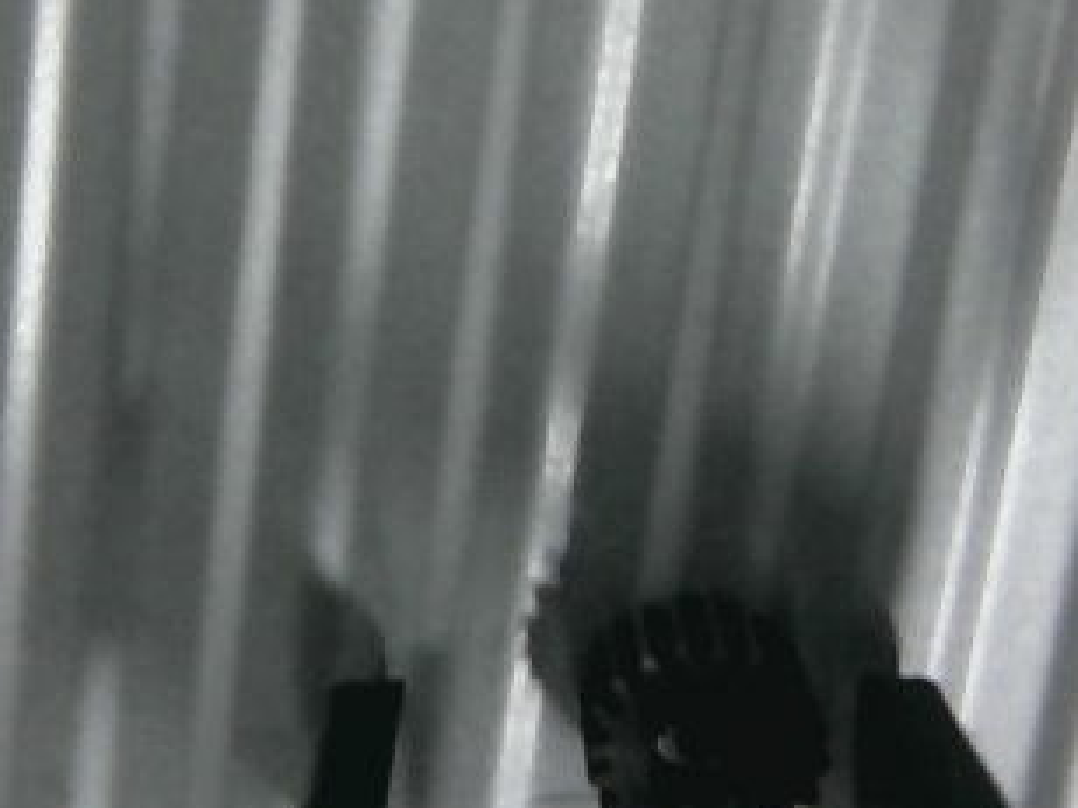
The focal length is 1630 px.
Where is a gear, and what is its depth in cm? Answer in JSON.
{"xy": [701, 722], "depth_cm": 14.3}
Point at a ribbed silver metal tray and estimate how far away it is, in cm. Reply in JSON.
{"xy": [428, 5], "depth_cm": 14.4}
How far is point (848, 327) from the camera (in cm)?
15.0
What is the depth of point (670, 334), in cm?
15.0
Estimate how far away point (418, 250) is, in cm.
14.8
